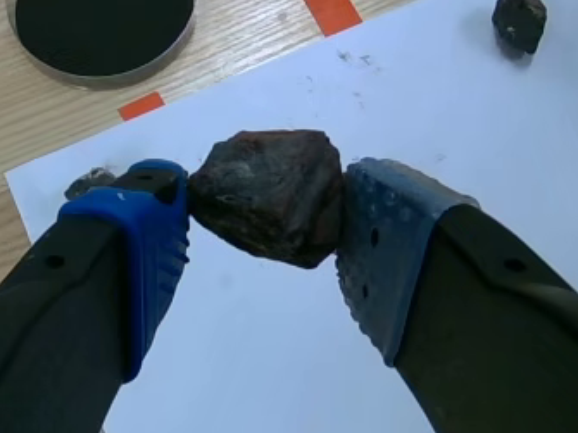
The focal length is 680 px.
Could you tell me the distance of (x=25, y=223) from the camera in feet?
0.913

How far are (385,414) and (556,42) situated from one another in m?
0.189

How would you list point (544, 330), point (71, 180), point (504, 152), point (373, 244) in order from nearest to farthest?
1. point (544, 330)
2. point (373, 244)
3. point (71, 180)
4. point (504, 152)

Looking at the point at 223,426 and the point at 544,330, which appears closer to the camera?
the point at 544,330

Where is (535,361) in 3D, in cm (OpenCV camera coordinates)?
(3.3, 1.9, 9.6)

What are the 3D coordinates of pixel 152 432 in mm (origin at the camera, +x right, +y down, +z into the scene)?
(-53, 84, 261)

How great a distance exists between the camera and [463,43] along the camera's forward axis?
0.324 m

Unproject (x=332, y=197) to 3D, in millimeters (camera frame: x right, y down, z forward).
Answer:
(9, -4, 145)

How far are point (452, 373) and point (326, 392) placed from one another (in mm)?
164

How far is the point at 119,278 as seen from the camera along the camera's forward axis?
0.375 ft

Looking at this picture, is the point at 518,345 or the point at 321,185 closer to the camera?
the point at 518,345

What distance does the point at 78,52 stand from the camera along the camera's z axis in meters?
0.299

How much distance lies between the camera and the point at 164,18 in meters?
0.308

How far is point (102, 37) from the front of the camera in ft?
0.993

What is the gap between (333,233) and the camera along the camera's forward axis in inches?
5.78

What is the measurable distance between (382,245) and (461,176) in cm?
18.3

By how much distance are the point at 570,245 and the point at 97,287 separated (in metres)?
0.245

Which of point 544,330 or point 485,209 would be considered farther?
point 485,209

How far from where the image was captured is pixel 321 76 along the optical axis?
12.28 inches

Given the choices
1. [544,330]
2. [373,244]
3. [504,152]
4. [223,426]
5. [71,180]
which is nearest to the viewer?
[544,330]

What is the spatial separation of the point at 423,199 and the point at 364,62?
8.12 inches

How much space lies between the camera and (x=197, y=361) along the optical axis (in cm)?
27.0

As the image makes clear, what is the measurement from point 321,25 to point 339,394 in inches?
6.56
